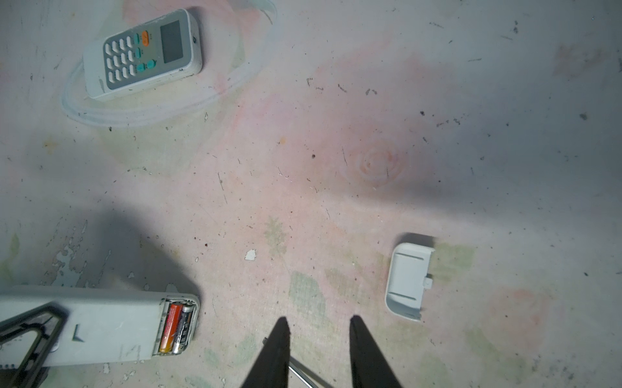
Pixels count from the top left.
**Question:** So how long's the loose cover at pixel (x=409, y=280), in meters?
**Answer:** 0.057 m

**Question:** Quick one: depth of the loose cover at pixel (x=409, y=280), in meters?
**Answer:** 0.181 m

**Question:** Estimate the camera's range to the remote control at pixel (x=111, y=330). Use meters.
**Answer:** 0.168 m

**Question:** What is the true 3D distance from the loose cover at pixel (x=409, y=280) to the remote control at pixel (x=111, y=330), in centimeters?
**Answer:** 23.7 cm

